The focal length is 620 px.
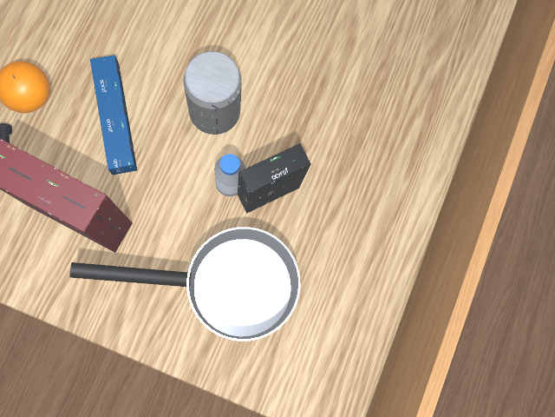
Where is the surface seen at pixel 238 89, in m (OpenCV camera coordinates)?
(-0.059, -0.180, 0.937)

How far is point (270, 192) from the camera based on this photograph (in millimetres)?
954

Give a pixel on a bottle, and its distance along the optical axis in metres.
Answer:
(228,174), 0.929 metres

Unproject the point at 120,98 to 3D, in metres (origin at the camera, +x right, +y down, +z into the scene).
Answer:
(-0.261, -0.182, 1.019)

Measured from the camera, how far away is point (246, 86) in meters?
1.080

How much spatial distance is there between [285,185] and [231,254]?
0.153 m

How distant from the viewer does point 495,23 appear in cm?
114.1

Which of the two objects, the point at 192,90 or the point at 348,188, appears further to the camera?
the point at 348,188

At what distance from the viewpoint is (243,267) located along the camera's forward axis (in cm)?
101.6

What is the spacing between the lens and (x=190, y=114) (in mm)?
1020

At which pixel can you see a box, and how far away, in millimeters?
(62, 197), 797 millimeters

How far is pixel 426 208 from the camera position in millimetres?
1063

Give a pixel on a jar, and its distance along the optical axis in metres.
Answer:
[213,92], 0.915 metres

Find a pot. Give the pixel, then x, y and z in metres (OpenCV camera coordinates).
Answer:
(226, 282), at (-0.083, 0.122, 1.009)

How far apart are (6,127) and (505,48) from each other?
35.46 inches

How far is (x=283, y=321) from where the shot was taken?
91.6 cm

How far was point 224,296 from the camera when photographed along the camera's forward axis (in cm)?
100.4

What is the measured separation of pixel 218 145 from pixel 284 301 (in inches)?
11.26

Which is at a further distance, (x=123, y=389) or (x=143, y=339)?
(x=123, y=389)

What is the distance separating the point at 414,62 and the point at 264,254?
1.457 feet

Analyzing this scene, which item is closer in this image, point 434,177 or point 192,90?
point 192,90
